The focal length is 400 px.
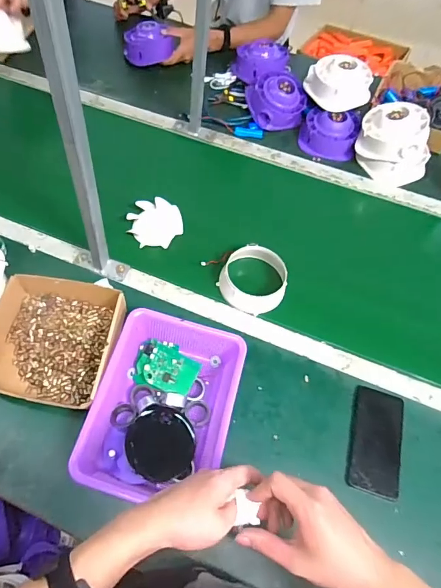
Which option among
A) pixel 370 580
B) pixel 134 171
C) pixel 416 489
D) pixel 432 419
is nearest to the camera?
pixel 370 580

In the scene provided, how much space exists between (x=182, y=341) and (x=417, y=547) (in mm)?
442

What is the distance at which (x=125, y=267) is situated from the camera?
2.468 ft

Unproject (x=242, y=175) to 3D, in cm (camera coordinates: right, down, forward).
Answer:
(4.6, -26.9, 90.8)

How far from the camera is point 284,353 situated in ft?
2.381

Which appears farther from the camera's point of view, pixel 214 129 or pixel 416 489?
pixel 214 129

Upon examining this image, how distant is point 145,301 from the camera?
74.9cm

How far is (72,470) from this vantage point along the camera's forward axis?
1.722 feet

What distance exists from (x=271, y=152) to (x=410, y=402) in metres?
0.597

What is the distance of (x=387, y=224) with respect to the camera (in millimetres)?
1060

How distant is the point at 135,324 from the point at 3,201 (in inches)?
20.84

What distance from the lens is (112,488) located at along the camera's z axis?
1.730 ft

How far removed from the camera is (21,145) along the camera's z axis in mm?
965

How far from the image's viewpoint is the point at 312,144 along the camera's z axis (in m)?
0.955

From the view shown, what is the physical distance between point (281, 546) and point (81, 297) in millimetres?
504

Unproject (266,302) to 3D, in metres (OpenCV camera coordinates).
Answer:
(0.081, 0.015, 0.736)

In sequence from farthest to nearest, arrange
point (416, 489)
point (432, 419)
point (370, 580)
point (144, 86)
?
point (144, 86), point (432, 419), point (416, 489), point (370, 580)

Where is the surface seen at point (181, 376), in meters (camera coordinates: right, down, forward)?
(-0.066, 0.135, 0.646)

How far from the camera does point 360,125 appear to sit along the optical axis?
3.057 ft

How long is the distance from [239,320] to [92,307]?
268 mm

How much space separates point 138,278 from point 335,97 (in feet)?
1.966

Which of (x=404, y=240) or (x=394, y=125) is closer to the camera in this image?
(x=394, y=125)

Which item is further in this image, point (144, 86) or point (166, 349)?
point (144, 86)
